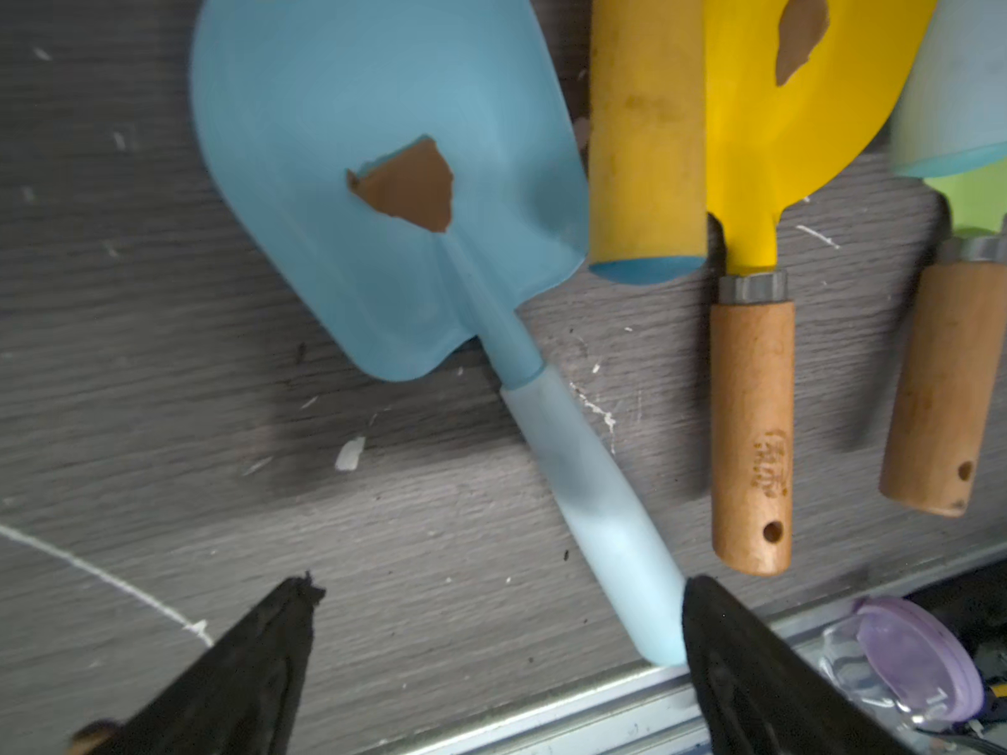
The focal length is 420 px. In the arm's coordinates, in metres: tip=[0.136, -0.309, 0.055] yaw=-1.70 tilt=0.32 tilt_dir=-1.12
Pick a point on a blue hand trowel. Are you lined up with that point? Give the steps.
Blue hand trowel: pixel (377, 278)
Where the gripper would land: (454, 496)
Gap right in the image: about -0.019 m
Gap up in the image: about 0.065 m
Image right, in the arm's axes = (cos(yaw), sin(yaw)) = (cos(-1.70), sin(-1.70)) = (-0.129, -0.992)
Image up, in the arm's axes = (-sin(yaw), cos(yaw)) = (0.992, -0.129)
Move = gap right * image right + gap up * image up = -0.019 * (-0.129, -0.992) + 0.065 * (0.992, -0.129) = (0.067, 0.010) m
Goal = tip + move = (0.136, -0.309) + (0.067, 0.010) = (0.203, -0.299) m
Length of the move = sqrt(0.067^2 + 0.010^2) = 0.068 m
Lined up (within 0.02 m)? 0.068 >= 0.02, so no
